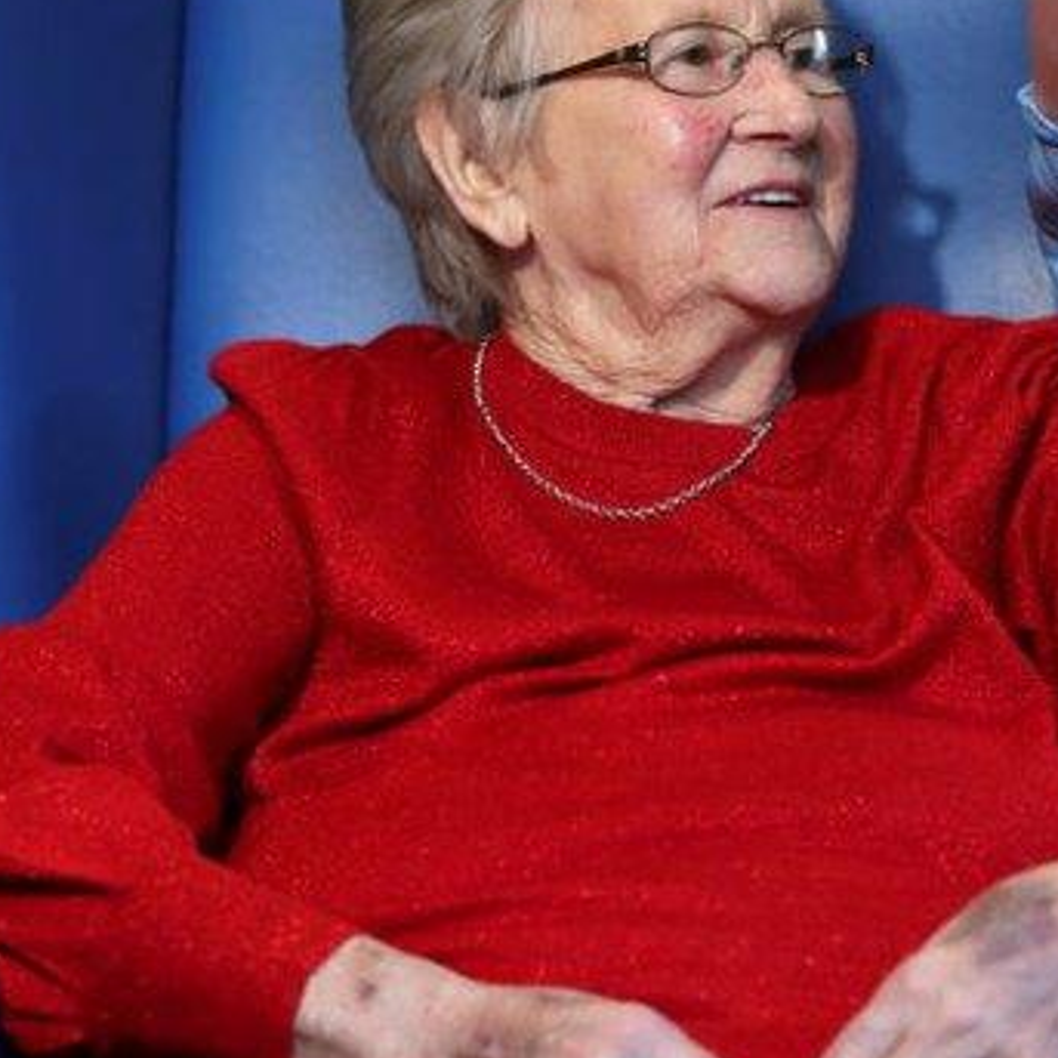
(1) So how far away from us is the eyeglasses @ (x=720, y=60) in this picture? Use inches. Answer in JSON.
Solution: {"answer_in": 87.7}
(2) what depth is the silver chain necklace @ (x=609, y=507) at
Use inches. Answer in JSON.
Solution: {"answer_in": 86.5}
